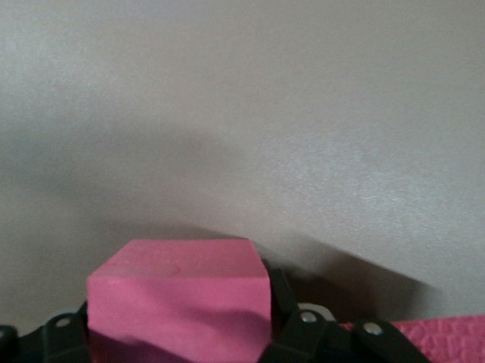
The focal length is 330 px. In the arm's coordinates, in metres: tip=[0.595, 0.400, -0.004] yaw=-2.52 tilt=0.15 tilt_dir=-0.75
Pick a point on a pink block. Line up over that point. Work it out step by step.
Pink block: pixel (169, 301)
Where the gripper would land: (194, 280)
Error right in the picture ≈ -0.003 m
Error up in the picture ≈ 0.013 m (measured parallel to the ground, though from here the point appears below the landing spot)
Picture right, in the arm's axes = (cos(yaw), sin(yaw)) = (cos(-2.52), sin(-2.52)) = (-0.813, -0.582)
Picture up, in the arm's axes = (-sin(yaw), cos(yaw)) = (0.582, -0.813)
Move = error right · picture right + error up · picture up = -0.003 · (-0.813, -0.582) + 0.013 · (0.582, -0.813) = (0.010, -0.009) m
Goal = tip + move = (0.595, 0.400) + (0.010, -0.009) = (0.605, 0.391) m
Distance to move = √(0.010² + (-0.009)²) = 0.013 m
Lined up before moving (within 0.02 m)? 0.013 < 0.02, so yes
